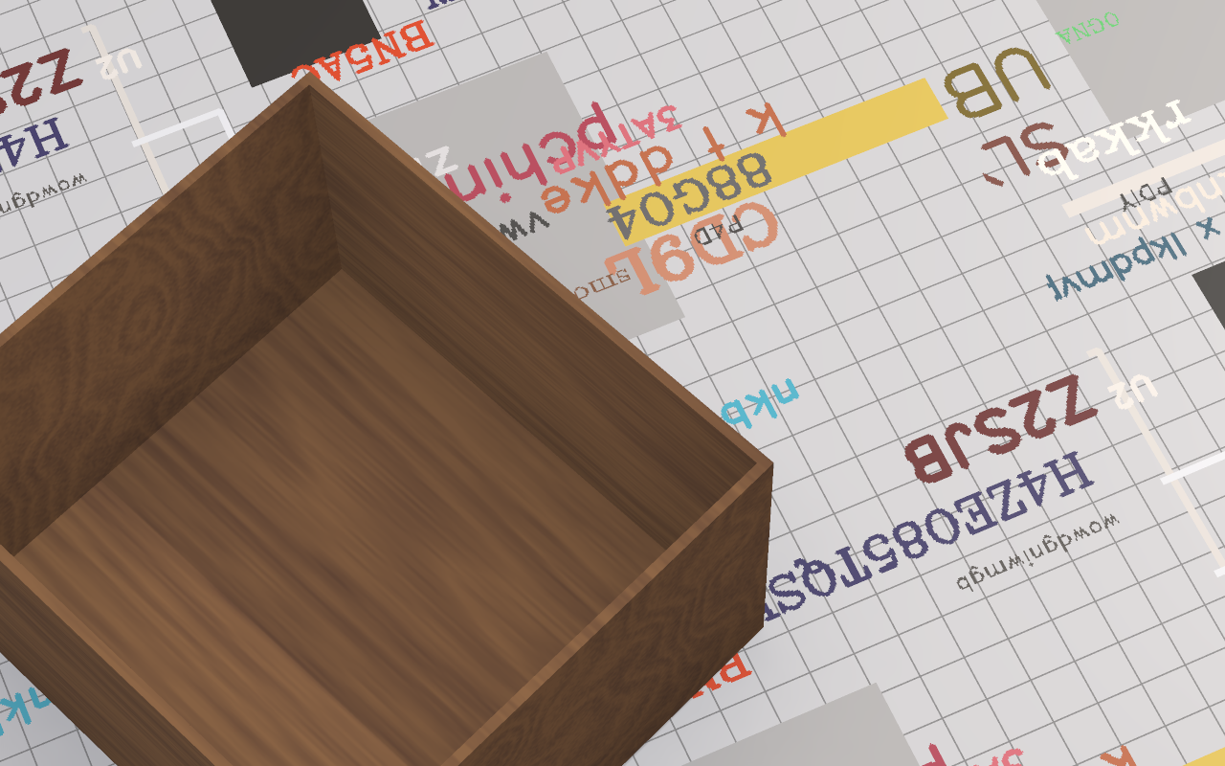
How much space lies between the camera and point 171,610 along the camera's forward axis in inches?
29.31

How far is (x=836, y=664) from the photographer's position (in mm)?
739

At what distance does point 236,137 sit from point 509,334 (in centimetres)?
7.3

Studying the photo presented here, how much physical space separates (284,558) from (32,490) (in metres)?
0.058

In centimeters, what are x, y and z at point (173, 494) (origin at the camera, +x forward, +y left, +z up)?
(75.7, 9.9, -2.5)

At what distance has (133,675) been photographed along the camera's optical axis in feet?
2.137

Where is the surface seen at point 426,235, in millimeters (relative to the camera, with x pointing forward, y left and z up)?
(724, 40, 32)

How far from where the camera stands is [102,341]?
717 mm

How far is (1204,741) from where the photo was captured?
0.730m

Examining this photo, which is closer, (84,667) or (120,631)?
(84,667)

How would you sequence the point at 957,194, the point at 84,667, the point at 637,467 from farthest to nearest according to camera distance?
the point at 957,194 → the point at 637,467 → the point at 84,667

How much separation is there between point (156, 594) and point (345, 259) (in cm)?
9.0

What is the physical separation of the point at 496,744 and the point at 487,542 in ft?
0.345

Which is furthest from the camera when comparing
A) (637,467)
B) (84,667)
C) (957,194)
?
(957,194)

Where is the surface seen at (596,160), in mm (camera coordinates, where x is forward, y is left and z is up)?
(800, 4, 53)

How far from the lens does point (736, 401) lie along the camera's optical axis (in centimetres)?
77.0

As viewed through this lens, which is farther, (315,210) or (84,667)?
(315,210)

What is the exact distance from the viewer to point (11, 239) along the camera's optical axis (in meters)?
0.792

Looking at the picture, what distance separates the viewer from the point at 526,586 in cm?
74.6

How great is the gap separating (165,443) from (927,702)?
0.595ft

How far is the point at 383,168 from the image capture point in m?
0.715

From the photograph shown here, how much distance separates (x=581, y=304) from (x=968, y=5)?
0.582 ft

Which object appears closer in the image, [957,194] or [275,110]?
[275,110]
